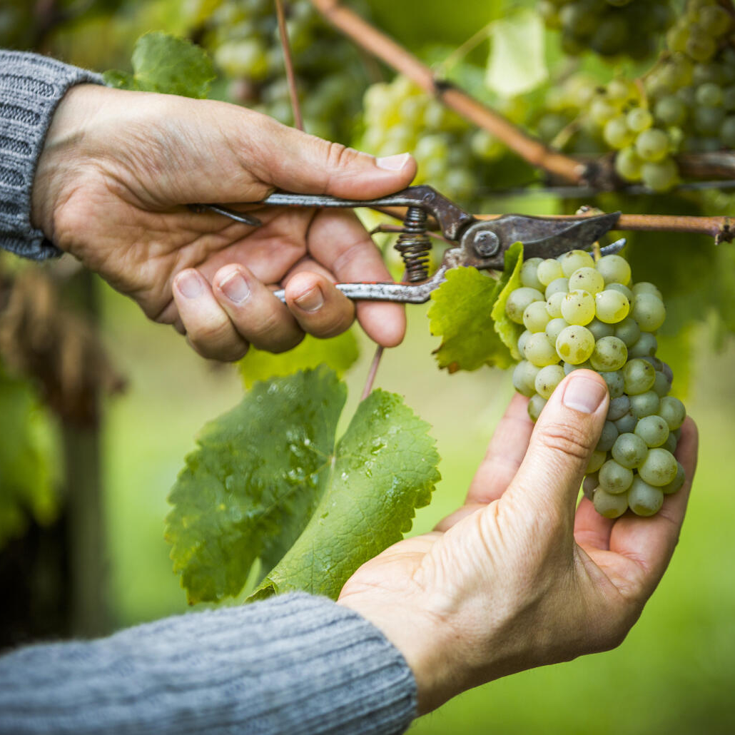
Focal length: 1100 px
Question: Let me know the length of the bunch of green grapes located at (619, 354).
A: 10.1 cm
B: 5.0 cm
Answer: A: 10.1 cm

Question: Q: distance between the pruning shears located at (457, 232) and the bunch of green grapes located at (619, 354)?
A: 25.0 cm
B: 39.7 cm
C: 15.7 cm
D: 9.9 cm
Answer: D: 9.9 cm

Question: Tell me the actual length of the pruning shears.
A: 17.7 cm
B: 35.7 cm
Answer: A: 17.7 cm

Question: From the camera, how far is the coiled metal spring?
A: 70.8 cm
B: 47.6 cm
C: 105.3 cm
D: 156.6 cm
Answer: B: 47.6 cm

